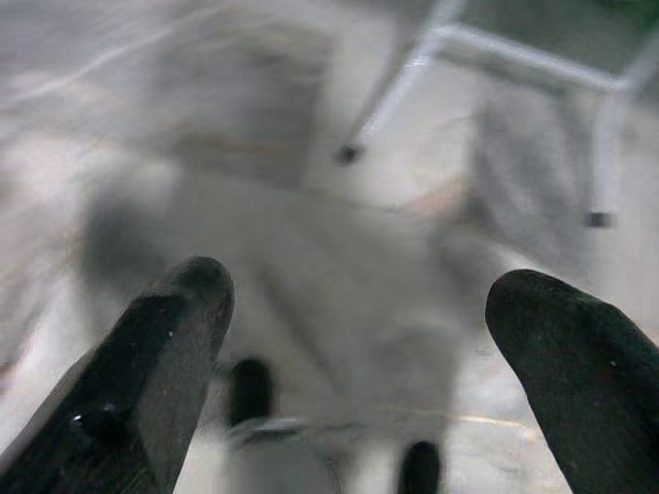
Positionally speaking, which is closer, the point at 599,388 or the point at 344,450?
the point at 599,388

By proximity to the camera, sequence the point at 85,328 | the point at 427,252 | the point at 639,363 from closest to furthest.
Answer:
1. the point at 639,363
2. the point at 85,328
3. the point at 427,252

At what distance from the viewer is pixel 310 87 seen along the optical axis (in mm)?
818

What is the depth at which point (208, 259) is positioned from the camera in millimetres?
98

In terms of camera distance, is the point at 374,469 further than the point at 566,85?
No

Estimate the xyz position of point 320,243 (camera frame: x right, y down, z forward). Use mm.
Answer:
(-20, -12, 771)

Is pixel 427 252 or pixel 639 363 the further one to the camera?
pixel 427 252

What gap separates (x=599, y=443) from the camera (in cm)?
6.6

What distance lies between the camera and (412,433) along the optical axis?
0.66 m

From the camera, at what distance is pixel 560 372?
7.6 centimetres

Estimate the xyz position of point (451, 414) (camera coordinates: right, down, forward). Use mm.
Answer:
(195, 267, 677)

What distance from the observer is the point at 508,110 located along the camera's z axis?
0.83 m

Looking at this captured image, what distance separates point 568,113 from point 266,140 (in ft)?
2.04

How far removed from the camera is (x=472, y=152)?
31.51 inches

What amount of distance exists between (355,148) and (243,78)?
0.26m

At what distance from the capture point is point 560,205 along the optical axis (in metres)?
0.81

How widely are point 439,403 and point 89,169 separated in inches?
27.43

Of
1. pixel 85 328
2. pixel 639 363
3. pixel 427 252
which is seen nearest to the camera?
pixel 639 363

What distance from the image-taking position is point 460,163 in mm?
794

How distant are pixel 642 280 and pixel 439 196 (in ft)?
1.47

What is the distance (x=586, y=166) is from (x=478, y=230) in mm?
282

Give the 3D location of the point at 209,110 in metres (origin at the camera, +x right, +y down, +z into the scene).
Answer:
(-0.236, -0.270, 0.806)

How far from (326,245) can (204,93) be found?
0.38 meters
